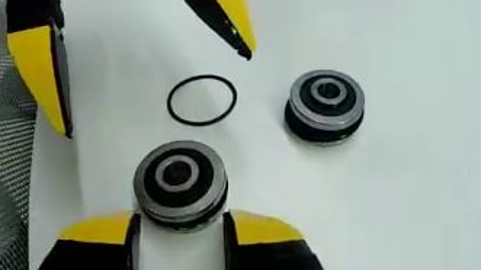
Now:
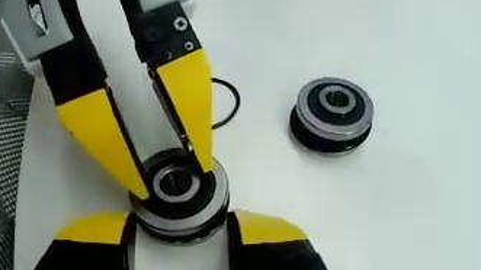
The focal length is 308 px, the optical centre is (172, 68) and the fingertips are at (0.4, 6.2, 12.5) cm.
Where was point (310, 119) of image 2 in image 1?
[303, 111]
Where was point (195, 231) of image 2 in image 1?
[196, 218]
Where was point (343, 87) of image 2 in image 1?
[334, 79]
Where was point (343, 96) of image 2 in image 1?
[334, 87]
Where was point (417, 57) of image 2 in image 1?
[409, 45]
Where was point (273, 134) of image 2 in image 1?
[269, 125]
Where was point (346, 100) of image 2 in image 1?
[337, 92]
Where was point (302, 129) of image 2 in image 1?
[296, 121]
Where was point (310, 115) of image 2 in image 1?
[303, 107]
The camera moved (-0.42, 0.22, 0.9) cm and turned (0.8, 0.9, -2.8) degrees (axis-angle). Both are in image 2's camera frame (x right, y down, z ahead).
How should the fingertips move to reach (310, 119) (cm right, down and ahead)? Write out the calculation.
Match in image 1: (303, 111)
Lens distortion: too large to triangulate
Depth by eye ≈ 13.3 cm
Right of the camera ≈ 6.5 cm
Down from the camera ≈ 2.4 cm
From the fingertips = (right, down, depth) - fingertips = (6.5, 2.4, 13.3) - (0.4, 6.2, 12.5) = (6.1, -3.8, 0.8) cm
Between the fingers? no
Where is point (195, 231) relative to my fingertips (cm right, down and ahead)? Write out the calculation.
Match in image 1: (196, 218)
Lens distortion: too large to triangulate
Depth by eye ≈ 10.6 cm
Right of the camera ≈ 0.9 cm
Down from the camera ≈ 6.3 cm
From the fingertips = (right, down, depth) - fingertips = (0.9, 6.3, 10.6) - (0.4, 6.2, 12.5) = (0.5, 0.1, -1.9) cm
Between the fingers? yes
